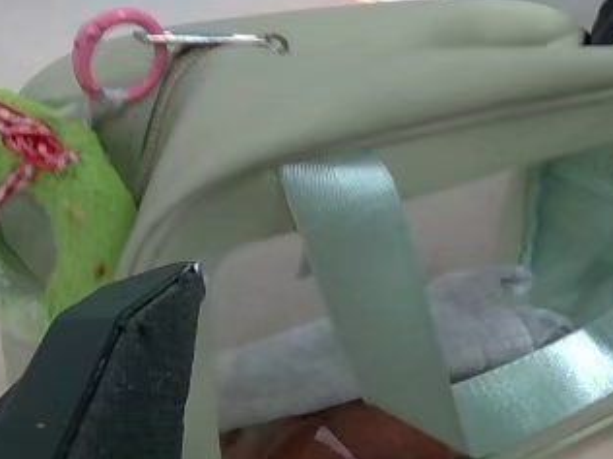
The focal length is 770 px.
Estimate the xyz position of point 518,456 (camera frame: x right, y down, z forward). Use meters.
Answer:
(0.078, 0.083, 0.273)

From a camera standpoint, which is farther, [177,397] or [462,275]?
[462,275]

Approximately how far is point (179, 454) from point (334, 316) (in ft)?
0.257

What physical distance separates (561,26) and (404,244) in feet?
0.438

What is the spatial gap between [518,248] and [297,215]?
6.38 inches

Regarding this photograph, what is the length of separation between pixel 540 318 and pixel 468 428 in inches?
2.77

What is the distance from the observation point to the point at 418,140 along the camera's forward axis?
0.174 meters

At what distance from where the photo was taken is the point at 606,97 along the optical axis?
0.655 feet

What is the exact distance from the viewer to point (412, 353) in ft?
0.587

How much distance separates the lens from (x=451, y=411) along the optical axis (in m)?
0.188

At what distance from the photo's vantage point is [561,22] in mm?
262

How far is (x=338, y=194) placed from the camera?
0.535 ft

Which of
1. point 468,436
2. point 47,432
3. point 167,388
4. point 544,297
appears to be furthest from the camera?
point 544,297

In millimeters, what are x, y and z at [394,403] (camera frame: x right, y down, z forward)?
(21, 42, 180)

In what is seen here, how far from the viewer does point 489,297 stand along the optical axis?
284 mm

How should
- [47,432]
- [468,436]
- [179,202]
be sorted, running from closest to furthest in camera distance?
[47,432] < [179,202] < [468,436]

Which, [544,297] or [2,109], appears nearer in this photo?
[2,109]

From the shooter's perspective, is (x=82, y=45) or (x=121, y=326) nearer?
(x=121, y=326)

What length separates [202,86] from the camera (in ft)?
0.598

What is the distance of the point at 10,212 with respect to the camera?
17.6 cm

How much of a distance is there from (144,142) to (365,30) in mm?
72

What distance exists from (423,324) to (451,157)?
0.040m

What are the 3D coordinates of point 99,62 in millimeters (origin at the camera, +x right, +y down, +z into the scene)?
(-50, -41, 190)
